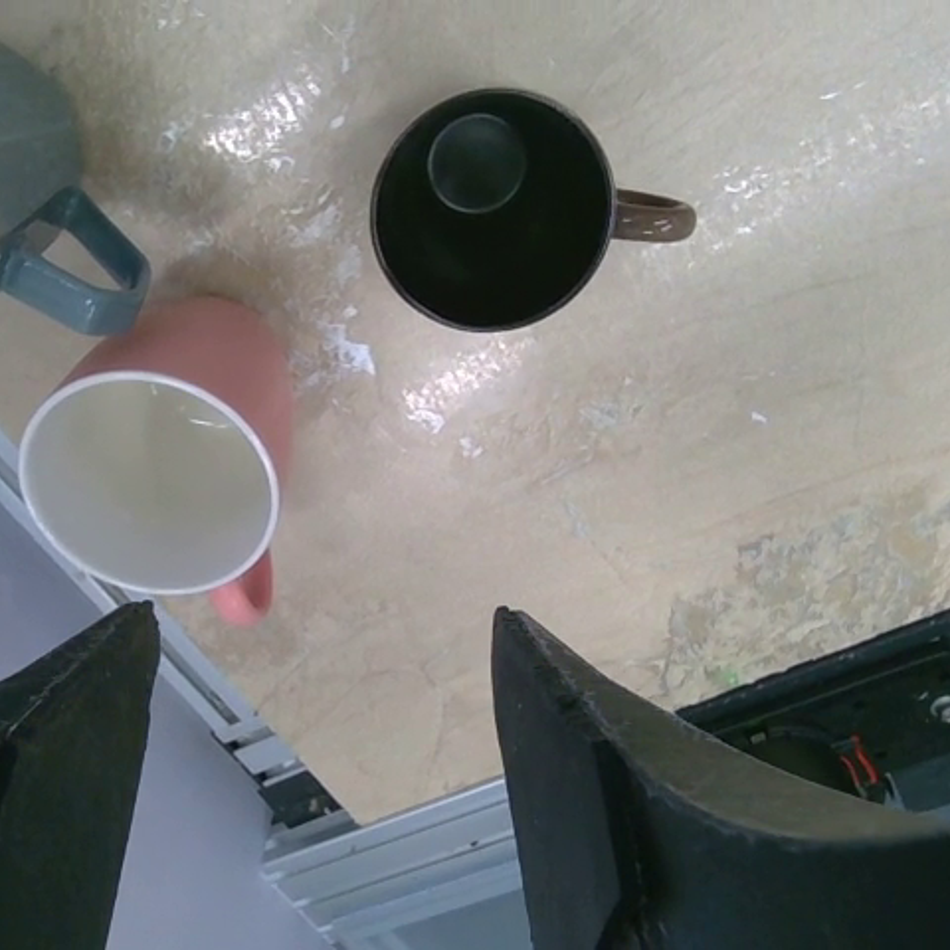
Suppose the black mug at [505, 208] is to be moved into the pink mug at [155, 450]'s column of the photo. Is the needed shift toward the left? yes
In top-left-origin pixel coordinates, would checking whether the y of the black mug at [505, 208] exceeds the y of the pink mug at [155, 450] return true? no
Sweeping across the image from its left edge, which of the pink mug at [155, 450] or the black mug at [505, 208] would the gripper draw level with first? the pink mug
If this picture were rotated 90 degrees clockwise, which of the pink mug at [155, 450] or the black mug at [505, 208] would be further left? the pink mug
